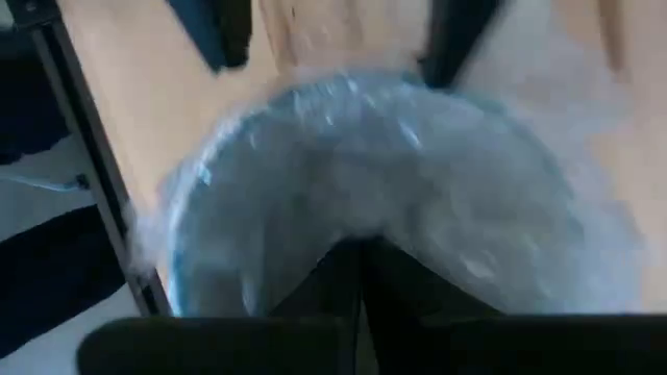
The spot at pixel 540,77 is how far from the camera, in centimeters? It's 14.7 cm away.
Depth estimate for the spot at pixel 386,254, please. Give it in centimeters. Somewhere near 8.4 cm.
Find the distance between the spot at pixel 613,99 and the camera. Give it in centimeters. Depth: 14.7 cm.
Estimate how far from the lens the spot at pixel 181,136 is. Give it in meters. That's 0.159 m.
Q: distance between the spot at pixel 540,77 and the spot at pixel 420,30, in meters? Somewhere around 0.056 m.
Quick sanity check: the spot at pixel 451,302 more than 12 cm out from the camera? No.
